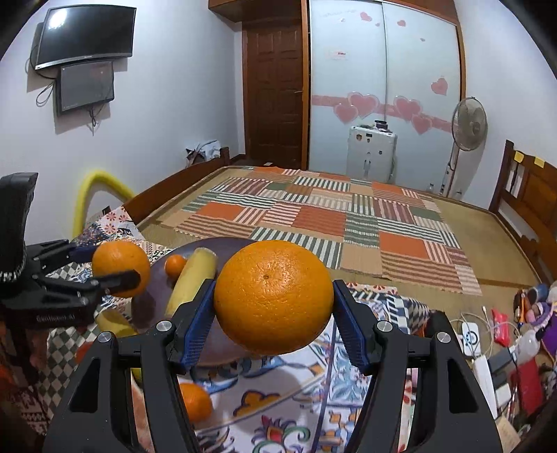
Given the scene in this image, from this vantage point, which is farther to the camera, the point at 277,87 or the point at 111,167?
the point at 277,87

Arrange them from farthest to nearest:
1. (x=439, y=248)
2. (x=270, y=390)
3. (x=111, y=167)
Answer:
(x=111, y=167) > (x=439, y=248) > (x=270, y=390)

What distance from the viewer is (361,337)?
6.9cm

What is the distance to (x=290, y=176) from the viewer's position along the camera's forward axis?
1.168 m

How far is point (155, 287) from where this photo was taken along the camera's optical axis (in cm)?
23.7

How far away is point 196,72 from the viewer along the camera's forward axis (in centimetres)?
159.4

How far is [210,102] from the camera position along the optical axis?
195.6 cm

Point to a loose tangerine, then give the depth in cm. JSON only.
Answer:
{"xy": [197, 400], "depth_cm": 11.6}

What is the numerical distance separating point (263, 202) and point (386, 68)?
1711 millimetres

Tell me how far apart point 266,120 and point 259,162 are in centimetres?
58.3

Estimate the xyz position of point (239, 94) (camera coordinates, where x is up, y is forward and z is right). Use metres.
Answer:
(1.782, 2.376, -0.426)

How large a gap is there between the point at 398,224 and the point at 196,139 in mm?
1927

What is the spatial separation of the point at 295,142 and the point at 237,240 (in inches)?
98.19

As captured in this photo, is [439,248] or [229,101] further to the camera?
[229,101]

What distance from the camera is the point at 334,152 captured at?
6.190 feet

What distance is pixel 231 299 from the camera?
9.2cm

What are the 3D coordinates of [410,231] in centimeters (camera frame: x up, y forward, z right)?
(-0.2, 69.3, 52.3)

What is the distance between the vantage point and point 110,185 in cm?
109.0
